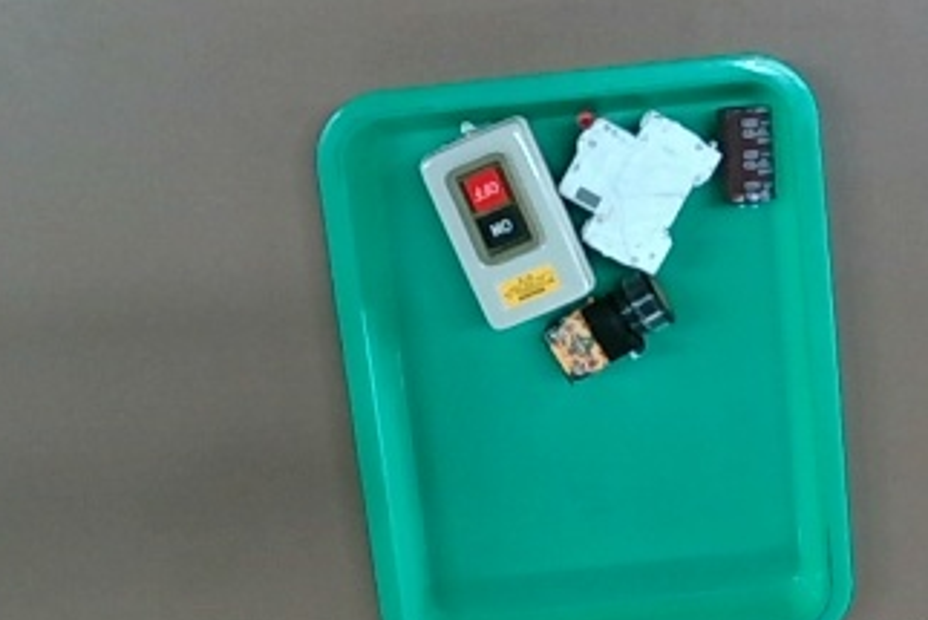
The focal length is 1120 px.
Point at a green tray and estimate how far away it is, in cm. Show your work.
Location: (612, 543)
Endpoints: (351, 394), (838, 343)
Span in pixels = sqrt((838 - 351)^2 + (394 - 343)^2) = 490 px
Actual span ≈ 26.7 cm
Depth = focal length * actual span / span in pixels = 1120 * 26.7 / 490 = 61.0 cm
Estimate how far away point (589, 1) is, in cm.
60.3
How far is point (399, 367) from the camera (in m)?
0.62
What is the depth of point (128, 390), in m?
0.63
